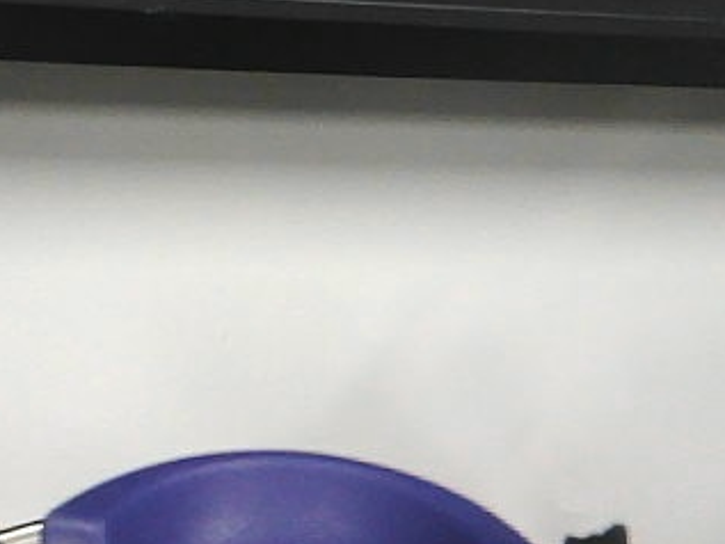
Given 960 mm, is the spot at pixel [671, 364] nearer the camera than that? (Y/N) Y
Compute the depth of the spot at pixel [465, 218] in camera coordinates. About 442 mm
i need the depth for the spot at pixel [222, 40] About 321 mm
I'd like to know the distance between the spot at pixel [280, 289] and the spot at pixel [222, 40]. About 129 mm
How far into the scene is the spot at pixel [572, 332], counting from the camera? About 475 mm
Estimate the distance between the camera and the spot at pixel [280, 289]. About 427 mm
Check whether the distance from the camera to the spot at pixel [417, 88] exceeds 210 mm. (Y/N) Y
Along the viewing direction, how far away is the spot at pixel [152, 405]? About 426 mm
